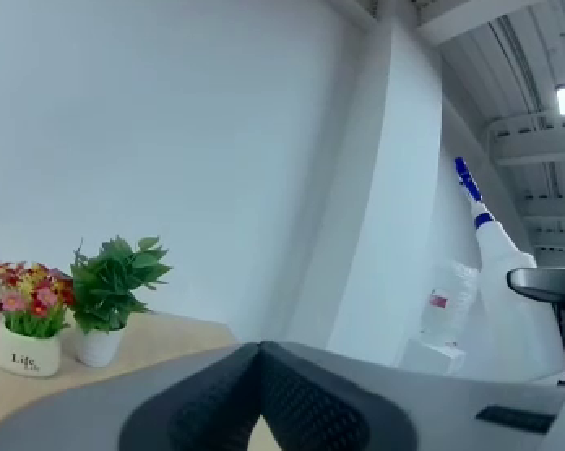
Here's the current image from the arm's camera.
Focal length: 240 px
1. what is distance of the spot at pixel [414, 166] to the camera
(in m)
1.233 meters
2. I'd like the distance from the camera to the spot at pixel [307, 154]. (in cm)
119.6 centimeters
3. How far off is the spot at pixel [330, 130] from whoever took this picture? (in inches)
49.8 inches
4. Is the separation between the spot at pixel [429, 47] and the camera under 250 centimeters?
yes
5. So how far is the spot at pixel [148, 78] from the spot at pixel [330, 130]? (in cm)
91.9 centimeters
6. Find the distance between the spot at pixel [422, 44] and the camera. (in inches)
53.9 inches
